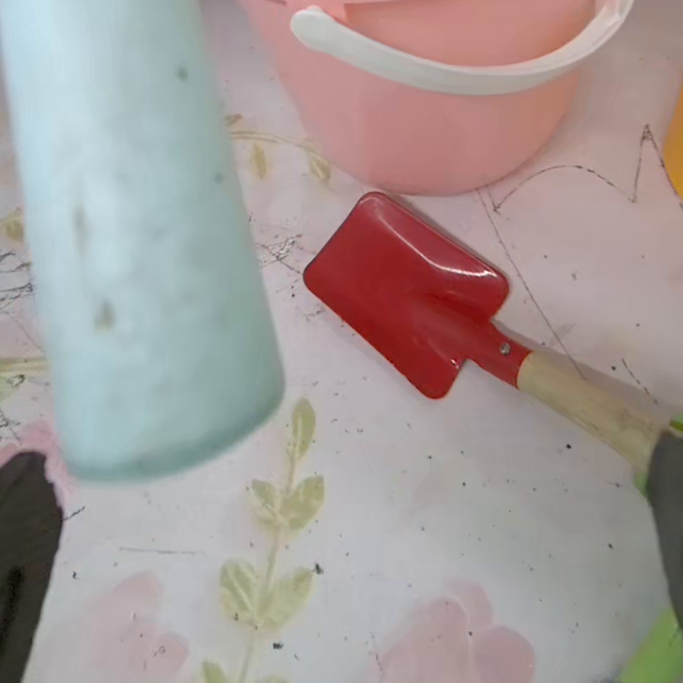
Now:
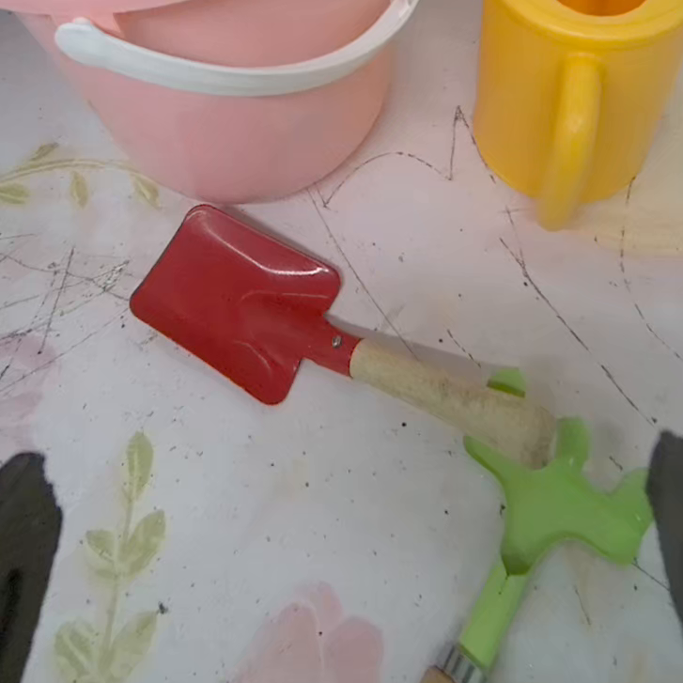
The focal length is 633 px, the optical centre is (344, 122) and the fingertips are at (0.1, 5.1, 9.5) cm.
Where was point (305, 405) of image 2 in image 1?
[466, 406]
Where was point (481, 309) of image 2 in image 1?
[661, 343]
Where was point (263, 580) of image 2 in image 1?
[415, 567]
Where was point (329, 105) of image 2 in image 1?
[512, 108]
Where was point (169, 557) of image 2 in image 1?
[326, 522]
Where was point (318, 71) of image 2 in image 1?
[518, 77]
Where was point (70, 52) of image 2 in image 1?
[301, 36]
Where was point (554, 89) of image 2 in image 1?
out of view
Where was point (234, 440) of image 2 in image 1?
[393, 425]
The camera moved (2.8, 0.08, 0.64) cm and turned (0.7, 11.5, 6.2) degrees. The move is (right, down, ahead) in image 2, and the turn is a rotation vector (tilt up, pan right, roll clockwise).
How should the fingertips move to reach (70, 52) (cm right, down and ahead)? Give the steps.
Same point in image 1: (301, 36)
Lens distortion: small
With the camera's turn undone = (301, 36) rotated by (-0.7, -11.5, -6.2) degrees = (161, 53)
Parallax in x = 161 - 70 = 91 px
Pixels from centre = 161 - 344 = -183 px
Depth = (focal length · move right - pixels from centre · move ahead) / parallax = (633 · 2.8 - (-183) · 0.64) / 91 = (1772.4 - (-117.12)) / 91 = 1889.52 / 91 = 20.8 cm
Right of the camera = (x - centre x) · depth / focal length = (70 - 344) · 20.8 / 633 = -9.0 cm
Down from the camera = (y - centre y) · depth / focal length = (52 - 122) · 20.8 / 633 = -2.3 cm
From the fingertips = (right, down, depth) - fingertips = (-9.0, -2.3, 20.8) - (0.1, 5.1, 9.5) = (-9.1, -7.4, 11.3) cm
Between the fingers? no
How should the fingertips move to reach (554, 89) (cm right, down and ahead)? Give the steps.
Same point in image 1: out of view, so can't triangulate
Estimated depth ≈ 27.2 cm
Right of the camera = (x - centre x) · depth / focal length = (554 - 344) · 27.2 / 633 = 9.0 cm
Down from the camera = (y - centre y) · depth / focal length = (89 - 122) · 27.2 / 633 = -1.4 cm
From the fingertips = (right, down, depth) - fingertips = (9.0, -1.4, 27.2) - (0.1, 5.1, 9.5) = (8.9, -6.5, 17.7) cm
Between the fingers? no
